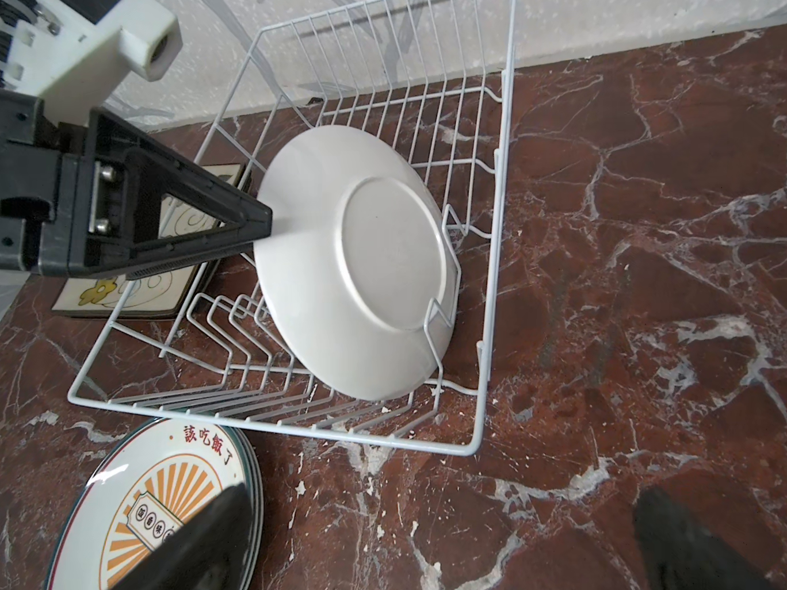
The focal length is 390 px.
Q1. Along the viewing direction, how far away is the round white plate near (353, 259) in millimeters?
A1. Close to 260 millimetres.

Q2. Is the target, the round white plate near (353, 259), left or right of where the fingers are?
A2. Left for the round white plate near (353, 259).

